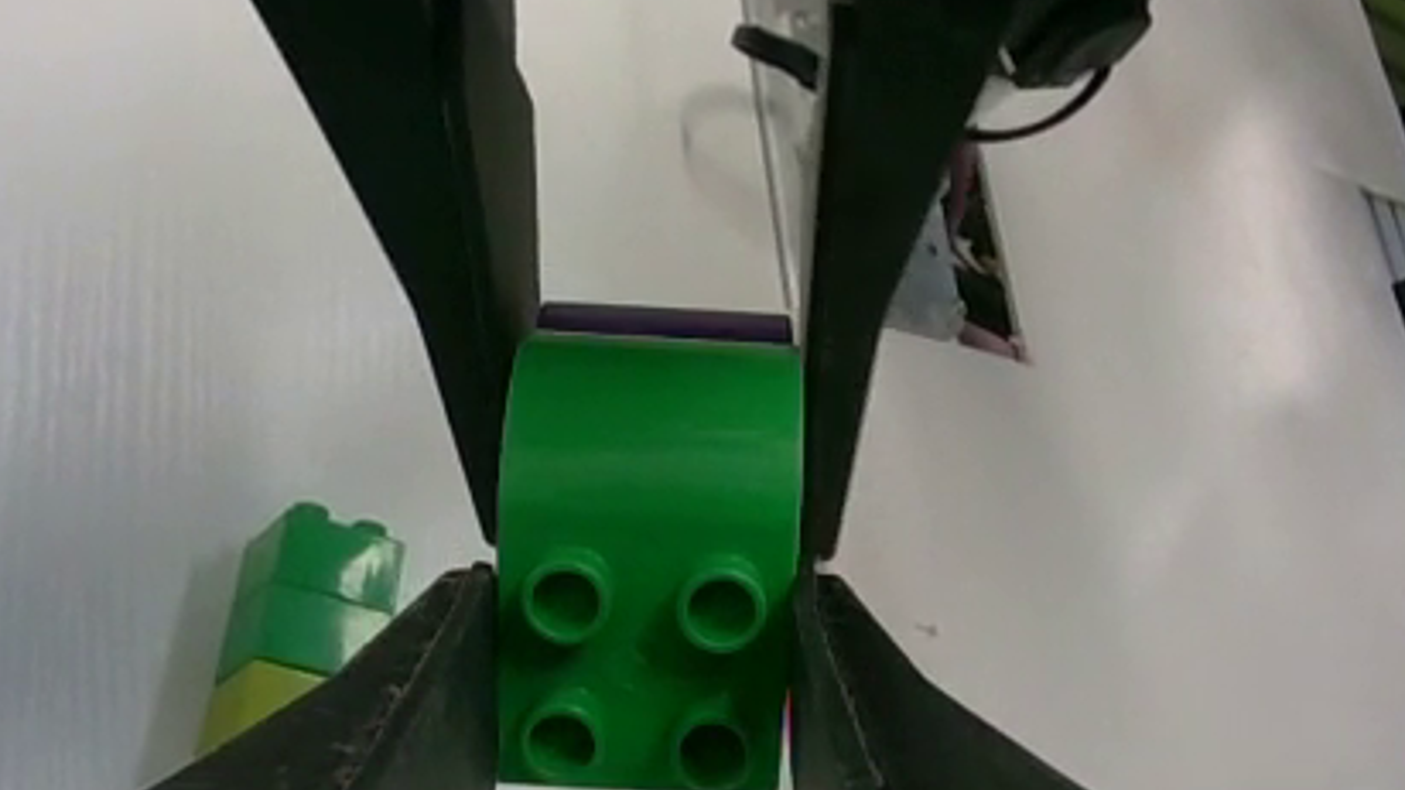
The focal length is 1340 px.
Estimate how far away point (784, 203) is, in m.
0.52
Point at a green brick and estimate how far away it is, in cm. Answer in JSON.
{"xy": [647, 559], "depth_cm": 14.1}
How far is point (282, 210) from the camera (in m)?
0.39
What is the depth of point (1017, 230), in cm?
60.5
